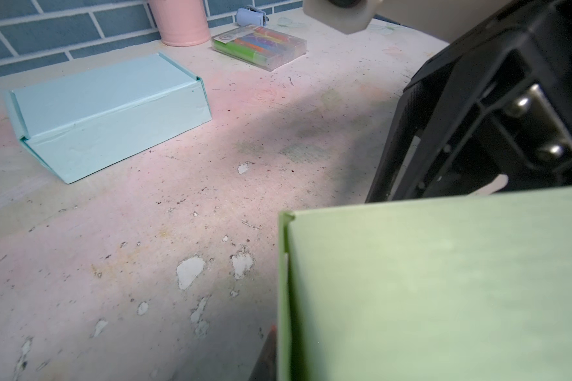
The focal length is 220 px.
the light blue box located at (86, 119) offset from gripper (L/R)	left by 174 millimetres
fingertip advance needed to reach the light blue box	139 millimetres
tool-frame up/down offset to the light blue box	up by 70 millimetres
